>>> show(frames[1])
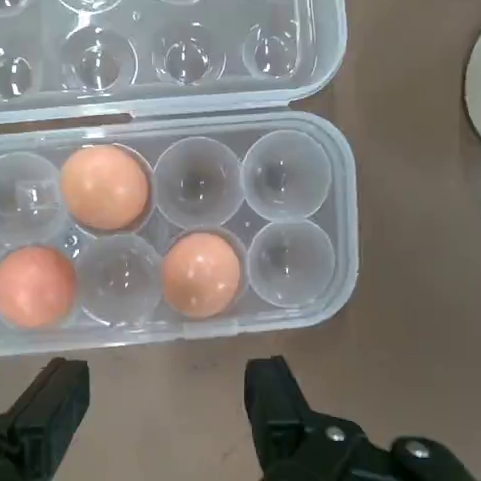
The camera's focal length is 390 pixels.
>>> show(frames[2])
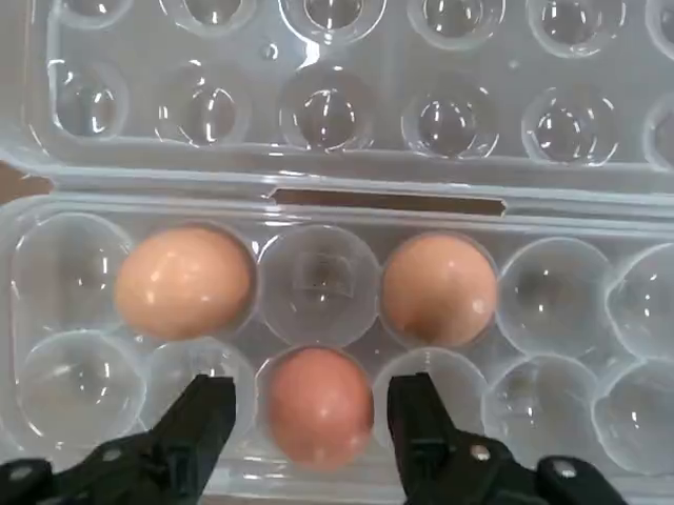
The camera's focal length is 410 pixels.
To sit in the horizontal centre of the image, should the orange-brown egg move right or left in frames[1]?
right
